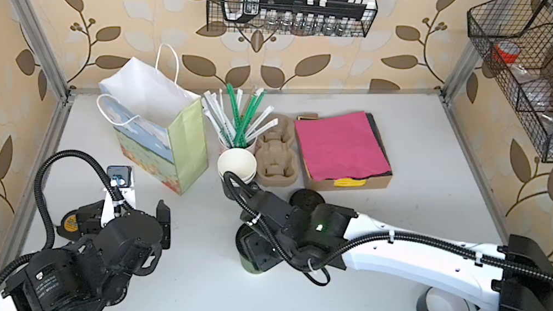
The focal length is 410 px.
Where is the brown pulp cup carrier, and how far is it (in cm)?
(277, 157), 101.6 cm
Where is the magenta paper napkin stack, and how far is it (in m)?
(345, 146), 1.048 m
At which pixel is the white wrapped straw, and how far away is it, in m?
(212, 104), 0.954 m
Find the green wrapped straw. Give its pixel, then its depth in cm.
(240, 125), 98.2 cm
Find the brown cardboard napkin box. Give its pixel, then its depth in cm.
(373, 181), 99.3 cm
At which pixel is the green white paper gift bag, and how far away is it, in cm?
(162, 125), 81.7 cm
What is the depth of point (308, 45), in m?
1.142
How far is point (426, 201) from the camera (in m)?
0.996
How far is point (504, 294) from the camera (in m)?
0.419
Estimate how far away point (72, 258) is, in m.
0.502
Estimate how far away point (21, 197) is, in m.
1.062
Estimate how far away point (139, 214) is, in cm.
51.0
